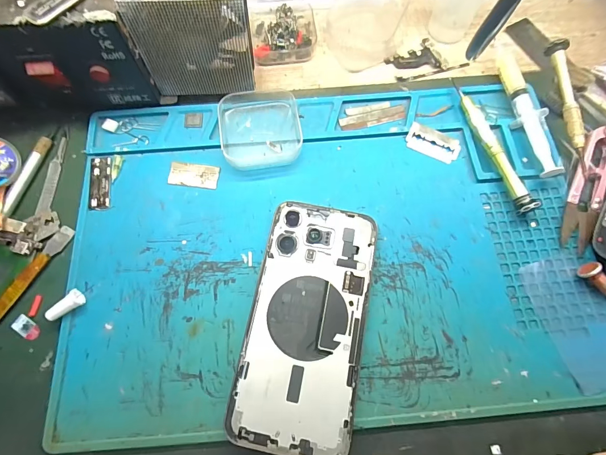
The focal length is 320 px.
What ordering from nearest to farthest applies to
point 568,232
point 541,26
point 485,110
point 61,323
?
point 61,323
point 568,232
point 485,110
point 541,26

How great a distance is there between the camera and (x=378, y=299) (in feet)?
0.750

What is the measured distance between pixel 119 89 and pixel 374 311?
25.5cm

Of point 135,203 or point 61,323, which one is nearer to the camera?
point 61,323

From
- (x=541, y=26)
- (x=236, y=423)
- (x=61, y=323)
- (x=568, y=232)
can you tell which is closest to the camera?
(x=236, y=423)

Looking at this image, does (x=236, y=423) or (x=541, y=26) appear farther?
(x=541, y=26)

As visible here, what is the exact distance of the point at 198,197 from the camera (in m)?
0.250

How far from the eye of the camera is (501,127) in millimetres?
271

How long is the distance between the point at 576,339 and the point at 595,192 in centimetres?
11.0

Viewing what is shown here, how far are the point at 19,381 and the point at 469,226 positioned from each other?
1.084 ft

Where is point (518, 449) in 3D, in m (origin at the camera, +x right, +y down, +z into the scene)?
(0.131, 0.136, 0.202)

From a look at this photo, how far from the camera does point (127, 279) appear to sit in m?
0.230

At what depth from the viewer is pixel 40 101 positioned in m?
0.255

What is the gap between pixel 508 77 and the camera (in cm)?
27.3

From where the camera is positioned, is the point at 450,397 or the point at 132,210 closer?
the point at 450,397

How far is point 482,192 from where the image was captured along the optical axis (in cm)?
25.5

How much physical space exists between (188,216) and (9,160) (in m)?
0.151

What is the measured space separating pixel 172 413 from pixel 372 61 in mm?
323

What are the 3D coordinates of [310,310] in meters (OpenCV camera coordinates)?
(0.005, 0.055, 0.218)

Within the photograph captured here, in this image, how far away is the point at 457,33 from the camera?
307 millimetres

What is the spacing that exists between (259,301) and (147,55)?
0.195 metres

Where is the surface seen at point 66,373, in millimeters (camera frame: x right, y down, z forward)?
(-155, 96, 211)

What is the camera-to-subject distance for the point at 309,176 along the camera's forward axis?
0.259 meters
